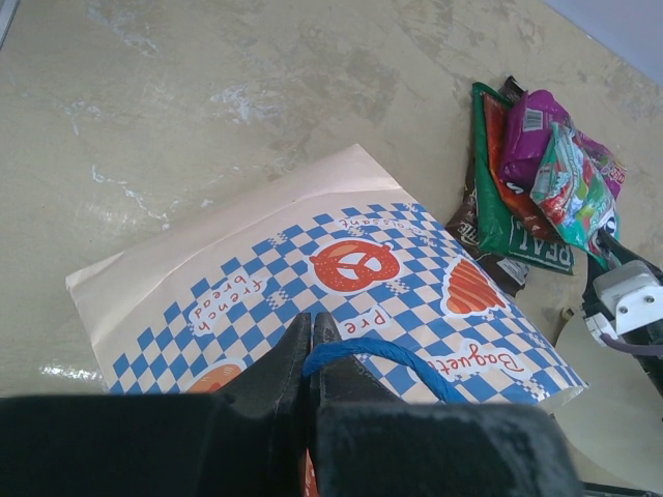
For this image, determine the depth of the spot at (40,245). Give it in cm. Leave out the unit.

38.3

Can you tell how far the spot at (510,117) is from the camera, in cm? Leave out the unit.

53.2

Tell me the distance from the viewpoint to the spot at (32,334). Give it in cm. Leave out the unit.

38.2

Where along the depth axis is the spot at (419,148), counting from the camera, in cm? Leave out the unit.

53.3

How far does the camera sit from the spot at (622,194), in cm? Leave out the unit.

67.9

